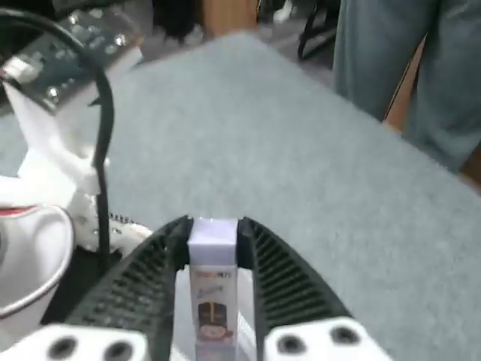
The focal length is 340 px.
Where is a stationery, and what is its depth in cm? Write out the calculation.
Position in the image: (212, 301)
Opposite edges: (190, 289), (237, 289)
Span in pixels = 237 - 190 = 47 px
Actual span ~ 1.8 cm
Distance from the camera = focal length * actual span / span in pixels = 340 * 1.8 / 47 = 13.0 cm
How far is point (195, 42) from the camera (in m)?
1.808
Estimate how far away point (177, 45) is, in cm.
179.2
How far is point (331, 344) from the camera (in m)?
0.074
